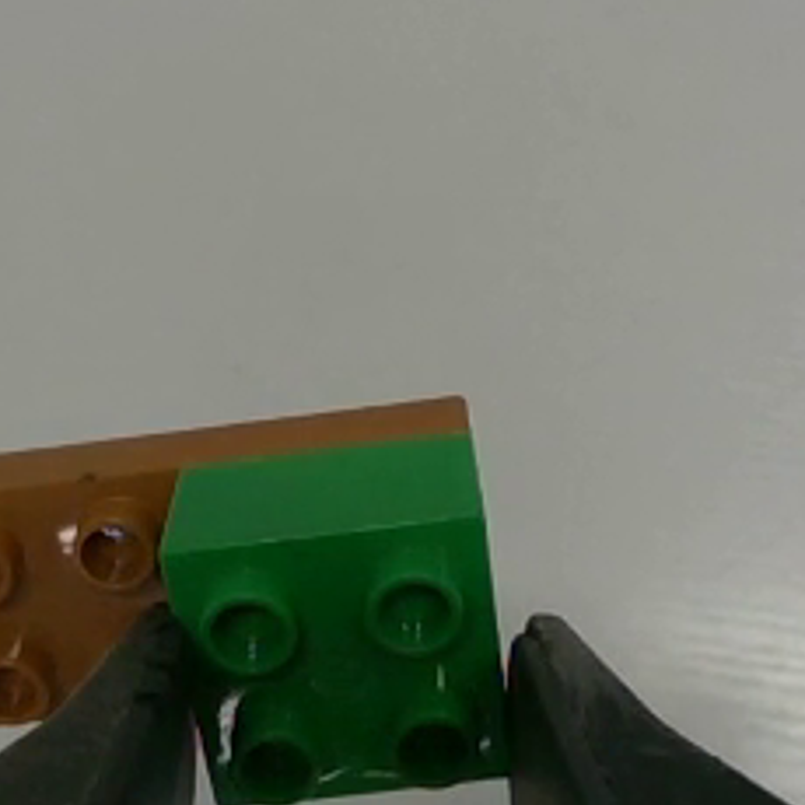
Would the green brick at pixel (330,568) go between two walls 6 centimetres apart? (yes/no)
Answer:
Yes.
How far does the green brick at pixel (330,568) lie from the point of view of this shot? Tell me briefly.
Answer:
13 centimetres from the camera.
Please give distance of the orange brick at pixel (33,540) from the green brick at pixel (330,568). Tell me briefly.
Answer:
Roughly 4 centimetres.
